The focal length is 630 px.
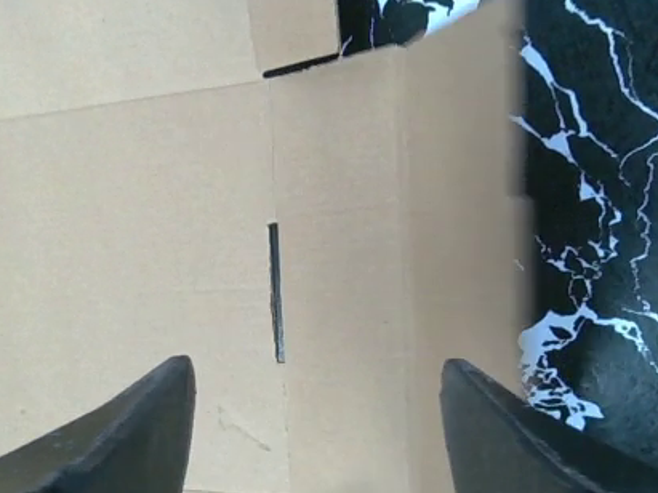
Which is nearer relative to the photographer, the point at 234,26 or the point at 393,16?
the point at 393,16

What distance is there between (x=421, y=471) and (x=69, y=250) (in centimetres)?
19.1

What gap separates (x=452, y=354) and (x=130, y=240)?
153mm

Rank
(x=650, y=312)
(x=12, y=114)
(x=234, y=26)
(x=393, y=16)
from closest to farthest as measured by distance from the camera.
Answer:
(x=650, y=312)
(x=393, y=16)
(x=234, y=26)
(x=12, y=114)

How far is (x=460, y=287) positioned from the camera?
0.242 metres

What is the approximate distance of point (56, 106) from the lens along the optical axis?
0.301 metres

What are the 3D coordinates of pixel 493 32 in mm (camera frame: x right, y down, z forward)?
(61, -79, 239)

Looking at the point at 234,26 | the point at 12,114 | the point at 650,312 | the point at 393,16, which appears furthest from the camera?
the point at 12,114

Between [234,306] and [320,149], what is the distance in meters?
0.076

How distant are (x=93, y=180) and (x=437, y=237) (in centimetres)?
16.2

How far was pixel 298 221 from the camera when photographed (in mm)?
263

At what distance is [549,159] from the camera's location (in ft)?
0.765

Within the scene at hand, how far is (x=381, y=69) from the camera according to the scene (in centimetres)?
25.2

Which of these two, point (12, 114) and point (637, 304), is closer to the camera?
point (637, 304)

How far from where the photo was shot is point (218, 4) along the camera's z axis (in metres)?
0.274

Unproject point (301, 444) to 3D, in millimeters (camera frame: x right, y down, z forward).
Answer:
(-12, 84, 261)

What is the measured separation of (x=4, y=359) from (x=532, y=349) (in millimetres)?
254

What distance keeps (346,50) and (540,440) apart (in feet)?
0.652

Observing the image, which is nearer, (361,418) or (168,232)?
(361,418)

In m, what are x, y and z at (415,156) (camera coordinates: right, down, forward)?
(0.034, -0.035, 0.248)

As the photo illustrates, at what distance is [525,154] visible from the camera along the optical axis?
236mm

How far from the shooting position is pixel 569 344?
23.0 cm

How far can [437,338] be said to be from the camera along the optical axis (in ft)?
0.804
